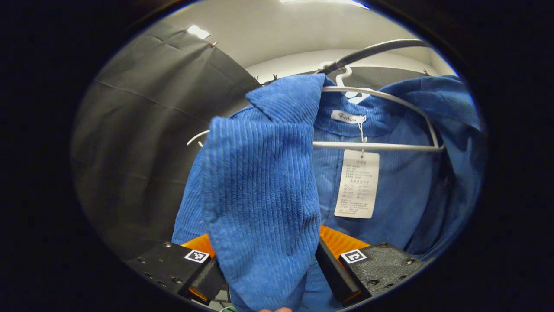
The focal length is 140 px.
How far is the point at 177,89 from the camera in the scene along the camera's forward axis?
475 mm

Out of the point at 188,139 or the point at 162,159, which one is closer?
the point at 162,159

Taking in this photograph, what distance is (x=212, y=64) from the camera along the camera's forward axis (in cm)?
61.9

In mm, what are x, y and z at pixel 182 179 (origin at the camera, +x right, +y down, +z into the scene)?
(-457, 113, 556)

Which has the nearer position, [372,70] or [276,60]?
[372,70]

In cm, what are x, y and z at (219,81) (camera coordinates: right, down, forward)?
(-36.7, -56.6, 71.2)

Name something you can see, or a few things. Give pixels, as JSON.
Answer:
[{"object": "dark rail", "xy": [372, 50]}, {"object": "paper tag", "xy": [357, 184]}, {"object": "white hanger", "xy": [381, 146]}, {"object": "blue corduroy garment", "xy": [259, 191]}]

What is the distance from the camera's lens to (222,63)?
2.270ft

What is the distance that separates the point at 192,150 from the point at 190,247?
2.184 ft

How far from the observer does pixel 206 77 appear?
0.613 m

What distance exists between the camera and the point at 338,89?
0.496 ft

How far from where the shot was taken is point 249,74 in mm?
968

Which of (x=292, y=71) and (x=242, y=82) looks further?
(x=292, y=71)

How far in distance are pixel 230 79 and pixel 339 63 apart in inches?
34.73

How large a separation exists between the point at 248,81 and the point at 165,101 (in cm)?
73.1

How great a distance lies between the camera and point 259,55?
1.721 m

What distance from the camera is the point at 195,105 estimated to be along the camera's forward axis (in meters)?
0.597

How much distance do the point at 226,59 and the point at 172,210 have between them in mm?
1134
